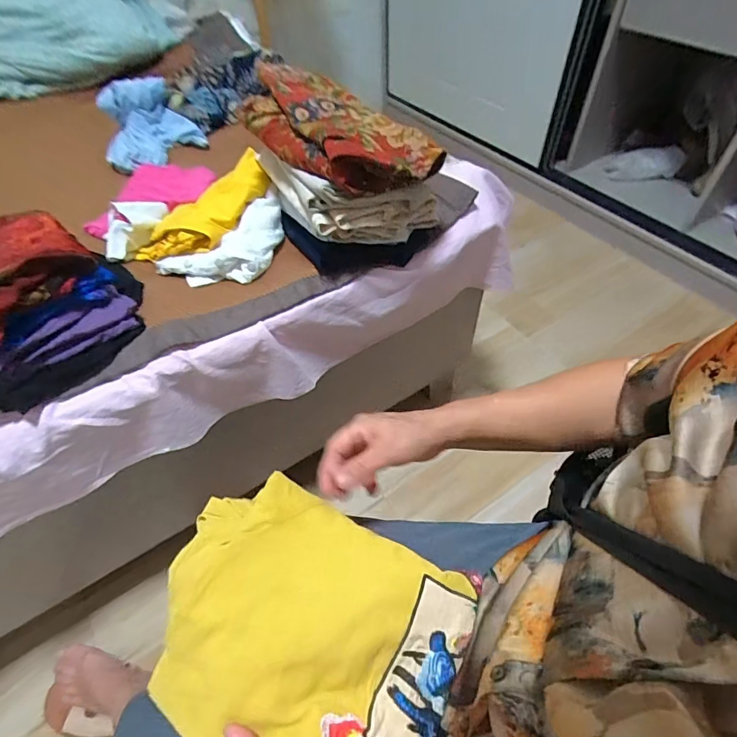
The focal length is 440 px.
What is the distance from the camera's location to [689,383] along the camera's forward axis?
0.249 metres

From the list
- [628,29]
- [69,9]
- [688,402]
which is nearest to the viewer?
[688,402]

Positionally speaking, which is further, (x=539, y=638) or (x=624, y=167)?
(x=624, y=167)

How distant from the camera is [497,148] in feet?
6.588

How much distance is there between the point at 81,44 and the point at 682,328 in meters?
1.779

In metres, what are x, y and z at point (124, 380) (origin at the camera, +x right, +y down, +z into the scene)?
(-0.306, 0.016, 0.548)

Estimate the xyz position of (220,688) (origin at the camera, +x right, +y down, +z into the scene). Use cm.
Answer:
(-10.8, 23.2, 31.7)

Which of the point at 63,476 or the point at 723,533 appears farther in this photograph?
the point at 63,476

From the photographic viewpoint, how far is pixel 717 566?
200mm

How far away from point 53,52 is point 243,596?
1425 millimetres

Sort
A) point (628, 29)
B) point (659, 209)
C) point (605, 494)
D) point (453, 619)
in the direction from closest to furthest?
point (605, 494) → point (453, 619) → point (628, 29) → point (659, 209)

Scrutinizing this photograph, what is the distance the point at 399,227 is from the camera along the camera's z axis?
607 millimetres

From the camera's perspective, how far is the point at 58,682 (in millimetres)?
709

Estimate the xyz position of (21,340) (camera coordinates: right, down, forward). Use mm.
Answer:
(-390, -31, 490)

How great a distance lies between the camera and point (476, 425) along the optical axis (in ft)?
1.394

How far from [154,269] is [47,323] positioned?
0.641 feet

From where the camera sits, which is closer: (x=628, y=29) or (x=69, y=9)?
(x=69, y=9)

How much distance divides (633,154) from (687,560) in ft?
5.643

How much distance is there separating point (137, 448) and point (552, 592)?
20.82 inches

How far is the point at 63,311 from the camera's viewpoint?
0.521 m

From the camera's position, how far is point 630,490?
10.57 inches

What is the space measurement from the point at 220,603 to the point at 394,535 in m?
0.185

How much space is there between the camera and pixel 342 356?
71.7cm
